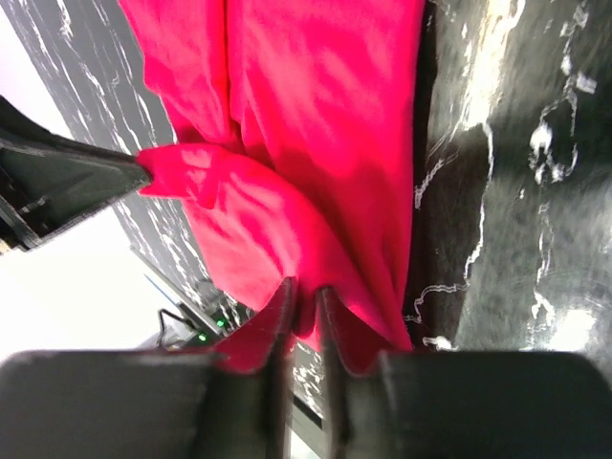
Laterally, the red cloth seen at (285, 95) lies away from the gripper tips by 0.9 cm to the left.
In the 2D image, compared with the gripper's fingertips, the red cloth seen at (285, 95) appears higher.
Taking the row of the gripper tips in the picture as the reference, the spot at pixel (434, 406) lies below it.
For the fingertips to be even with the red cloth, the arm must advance 8.3 cm.
